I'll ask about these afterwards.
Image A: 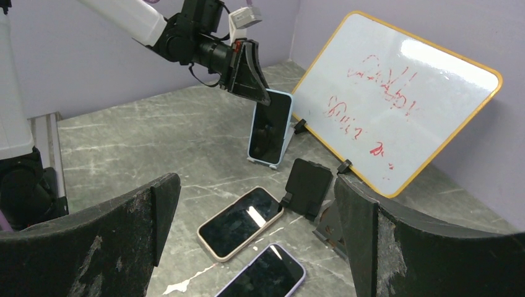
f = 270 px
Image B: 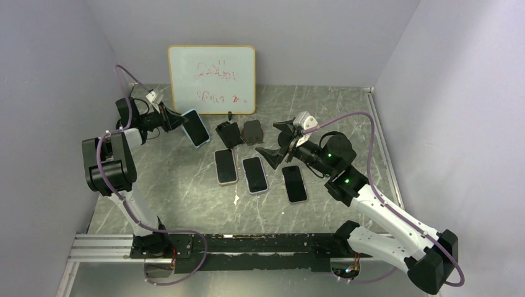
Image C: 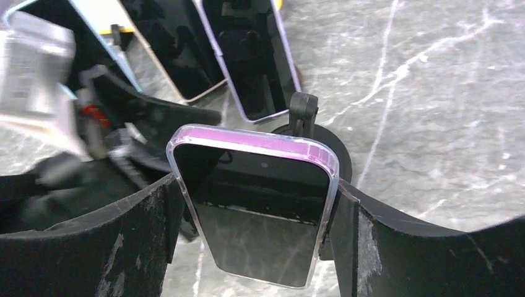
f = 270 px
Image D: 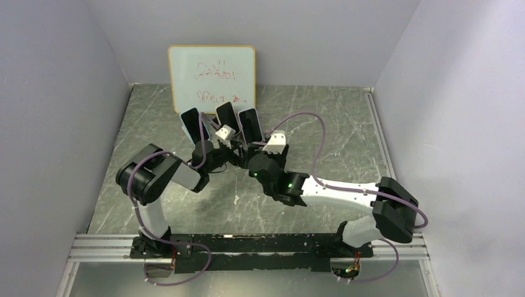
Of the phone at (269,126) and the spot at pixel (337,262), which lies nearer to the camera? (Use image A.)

the spot at pixel (337,262)

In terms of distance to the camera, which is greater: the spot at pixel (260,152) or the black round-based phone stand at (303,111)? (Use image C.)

the black round-based phone stand at (303,111)

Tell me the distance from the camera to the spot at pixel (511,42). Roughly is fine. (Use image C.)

337 mm

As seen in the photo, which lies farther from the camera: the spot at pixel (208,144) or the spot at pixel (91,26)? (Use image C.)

the spot at pixel (91,26)

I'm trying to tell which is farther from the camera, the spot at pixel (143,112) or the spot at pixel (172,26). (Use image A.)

the spot at pixel (143,112)

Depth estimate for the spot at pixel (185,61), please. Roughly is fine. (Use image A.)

495 mm

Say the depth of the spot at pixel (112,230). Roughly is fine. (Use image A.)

85 mm

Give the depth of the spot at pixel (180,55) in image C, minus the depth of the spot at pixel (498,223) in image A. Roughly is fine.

-197 mm

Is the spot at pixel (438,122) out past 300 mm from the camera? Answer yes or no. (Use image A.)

yes

